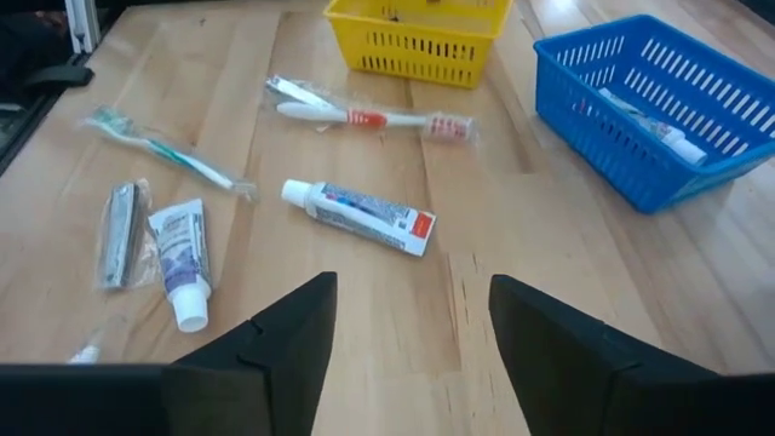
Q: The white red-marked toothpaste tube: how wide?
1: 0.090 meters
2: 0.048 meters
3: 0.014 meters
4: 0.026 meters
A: 4
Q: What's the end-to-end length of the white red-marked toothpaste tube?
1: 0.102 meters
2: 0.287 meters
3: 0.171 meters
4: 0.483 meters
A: 1
